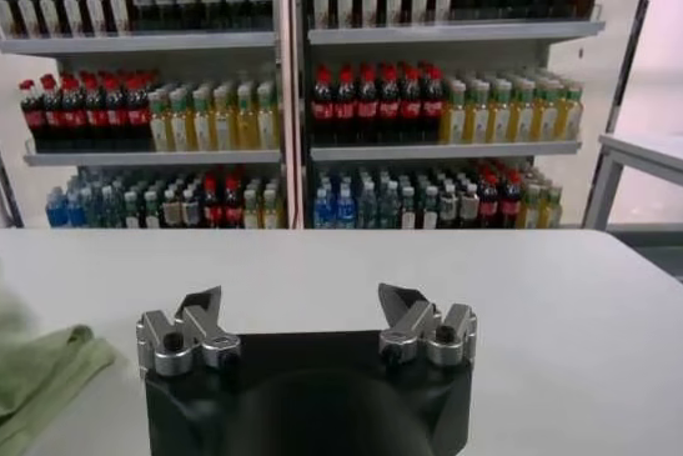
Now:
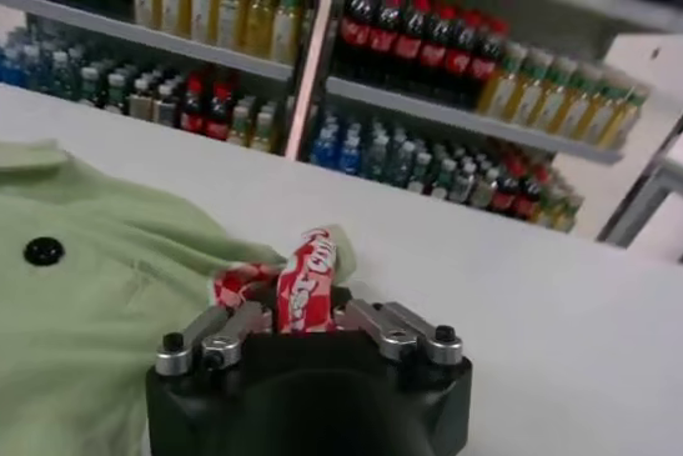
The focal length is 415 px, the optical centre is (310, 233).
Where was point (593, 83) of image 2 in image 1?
[530, 93]
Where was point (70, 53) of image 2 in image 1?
[113, 184]
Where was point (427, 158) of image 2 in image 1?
[411, 190]
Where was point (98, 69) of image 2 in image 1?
[135, 191]
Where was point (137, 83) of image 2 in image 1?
[166, 193]
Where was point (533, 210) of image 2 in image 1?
[519, 209]
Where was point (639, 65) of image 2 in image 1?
[573, 65]
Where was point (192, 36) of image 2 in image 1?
[200, 148]
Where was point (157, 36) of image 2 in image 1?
[174, 156]
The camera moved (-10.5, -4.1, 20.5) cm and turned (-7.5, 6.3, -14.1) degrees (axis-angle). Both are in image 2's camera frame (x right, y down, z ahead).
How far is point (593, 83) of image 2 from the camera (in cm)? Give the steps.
Same point in image 1: (530, 93)
Lens distortion: small
Corrected for the turn = (530, 93) rotated by (7.5, -6.3, 14.1) degrees = (516, 93)
Disparity in x = 516 - 593 = -77 px
Pixels from centre = 516 - 310 = 206 px
Depth = (focal length * move right - pixels from centre * move ahead) / disparity = (415 * (-10.5) - 206 * 20.5) / (-77) = (-4357.5 - 4223) / (-77) = -8580.5 / (-77) = 111.4 cm
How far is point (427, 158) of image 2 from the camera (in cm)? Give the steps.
Same point in image 1: (411, 190)
Lens distortion: small
Corrected for the turn = (411, 190) rotated by (7.5, -6.3, 14.1) degrees = (380, 157)
Disparity in x = 380 - 427 = -47 px
Pixels from centre = 380 - 310 = 70 px
Depth = (focal length * move right - pixels from centre * move ahead) / disparity = (415 * (-10.5) - 70 * 20.5) / (-47) = (-4357.5 - 1435) / (-47) = -5792.5 / (-47) = 123.2 cm
